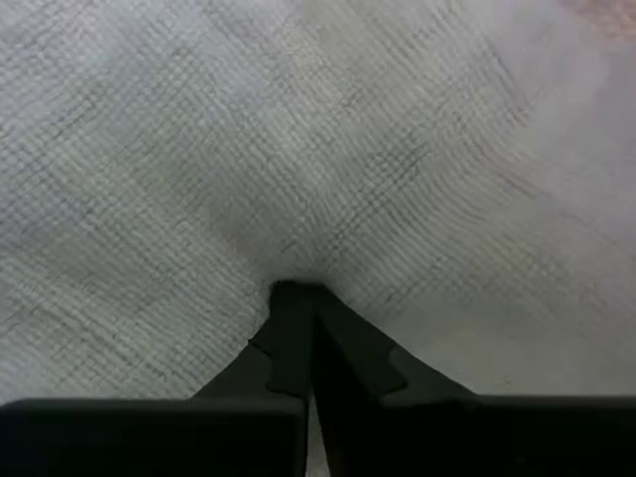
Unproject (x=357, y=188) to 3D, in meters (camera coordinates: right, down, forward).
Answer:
(0.009, -0.012, 0.102)

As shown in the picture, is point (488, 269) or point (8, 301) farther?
point (488, 269)

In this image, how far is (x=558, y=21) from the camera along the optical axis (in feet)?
0.367

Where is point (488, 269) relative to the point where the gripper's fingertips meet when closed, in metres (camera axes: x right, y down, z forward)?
(0.041, -0.011, 0.001)

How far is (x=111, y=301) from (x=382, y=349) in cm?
6.1

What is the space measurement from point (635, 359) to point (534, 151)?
0.065 meters

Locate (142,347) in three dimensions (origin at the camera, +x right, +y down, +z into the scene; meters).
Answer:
(-0.040, 0.025, 0.095)

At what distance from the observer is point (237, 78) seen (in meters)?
0.096

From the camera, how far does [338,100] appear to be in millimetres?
101

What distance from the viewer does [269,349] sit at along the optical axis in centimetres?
7.2

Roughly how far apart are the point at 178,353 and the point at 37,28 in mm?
78

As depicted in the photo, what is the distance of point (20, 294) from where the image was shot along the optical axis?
0.292ft

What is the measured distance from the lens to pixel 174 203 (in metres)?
0.095

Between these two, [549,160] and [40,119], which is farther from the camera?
[549,160]

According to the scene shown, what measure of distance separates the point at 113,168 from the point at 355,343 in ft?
0.208

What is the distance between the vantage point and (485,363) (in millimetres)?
119

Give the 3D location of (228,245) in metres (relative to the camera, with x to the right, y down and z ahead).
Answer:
(-0.021, 0.002, 0.099)

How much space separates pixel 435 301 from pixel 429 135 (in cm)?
4.1

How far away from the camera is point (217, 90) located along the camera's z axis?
95 millimetres

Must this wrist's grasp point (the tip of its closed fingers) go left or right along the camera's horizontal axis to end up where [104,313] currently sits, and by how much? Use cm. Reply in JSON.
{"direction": "left", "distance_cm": 4.9}

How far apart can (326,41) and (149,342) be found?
0.081m

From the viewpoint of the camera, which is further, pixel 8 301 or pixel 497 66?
pixel 497 66

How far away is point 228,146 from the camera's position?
3.75 inches

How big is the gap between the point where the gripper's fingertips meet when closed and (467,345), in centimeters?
4.1
